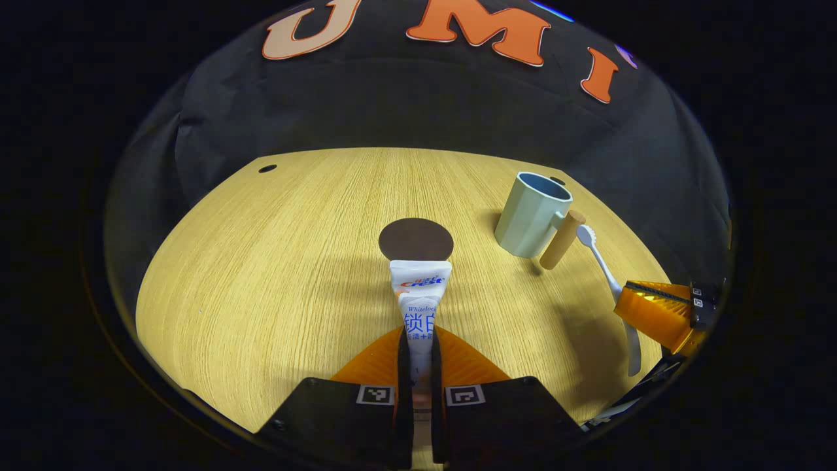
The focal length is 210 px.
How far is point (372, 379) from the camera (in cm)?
7.8
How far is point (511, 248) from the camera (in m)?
0.278
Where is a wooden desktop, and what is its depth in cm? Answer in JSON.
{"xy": [261, 275], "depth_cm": 21.0}
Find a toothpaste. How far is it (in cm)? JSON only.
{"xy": [419, 297], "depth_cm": 14.2}
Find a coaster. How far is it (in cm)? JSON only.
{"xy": [416, 239], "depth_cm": 28.7}
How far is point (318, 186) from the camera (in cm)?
39.3
